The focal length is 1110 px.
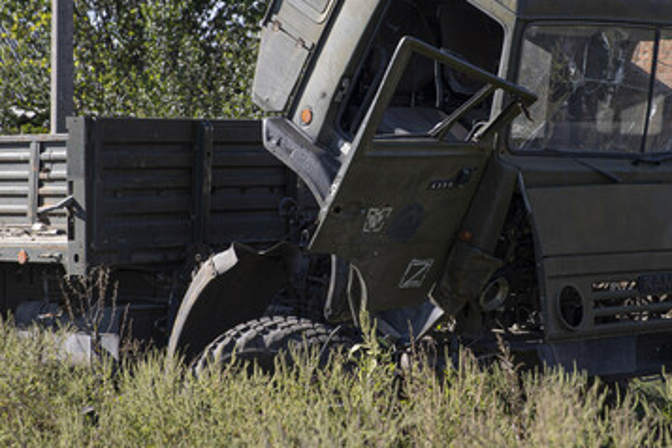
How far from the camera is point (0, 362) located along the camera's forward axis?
5765 millimetres

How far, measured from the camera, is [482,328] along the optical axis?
20.4 ft

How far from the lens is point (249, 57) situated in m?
15.9

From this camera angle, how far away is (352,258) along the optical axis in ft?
19.0

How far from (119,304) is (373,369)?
2.48 metres

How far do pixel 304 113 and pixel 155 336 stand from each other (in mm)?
1792

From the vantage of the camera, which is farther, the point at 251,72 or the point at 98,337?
the point at 251,72

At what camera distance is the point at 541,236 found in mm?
5733

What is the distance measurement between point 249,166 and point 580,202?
2.54m

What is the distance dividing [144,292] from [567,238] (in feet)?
10.0

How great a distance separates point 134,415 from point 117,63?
12445mm

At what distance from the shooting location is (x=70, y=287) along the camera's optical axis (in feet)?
23.4

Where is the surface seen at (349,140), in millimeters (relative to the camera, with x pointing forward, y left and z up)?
(6488, -77, 490)

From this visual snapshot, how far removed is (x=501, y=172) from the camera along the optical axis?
5.85 meters

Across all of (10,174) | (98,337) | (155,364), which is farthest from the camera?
(10,174)

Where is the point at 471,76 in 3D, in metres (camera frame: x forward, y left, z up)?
(6.04, -0.74, 0.81)

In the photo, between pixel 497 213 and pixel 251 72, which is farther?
pixel 251 72

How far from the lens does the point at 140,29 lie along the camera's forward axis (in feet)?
56.6

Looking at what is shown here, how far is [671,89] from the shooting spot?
6.35m

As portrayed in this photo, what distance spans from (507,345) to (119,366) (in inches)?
92.9

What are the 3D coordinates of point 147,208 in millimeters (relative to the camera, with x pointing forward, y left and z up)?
(7059, 1188, 103)

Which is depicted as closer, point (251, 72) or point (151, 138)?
point (151, 138)

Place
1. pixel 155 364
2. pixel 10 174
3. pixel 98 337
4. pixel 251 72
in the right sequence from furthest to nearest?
pixel 251 72
pixel 10 174
pixel 98 337
pixel 155 364
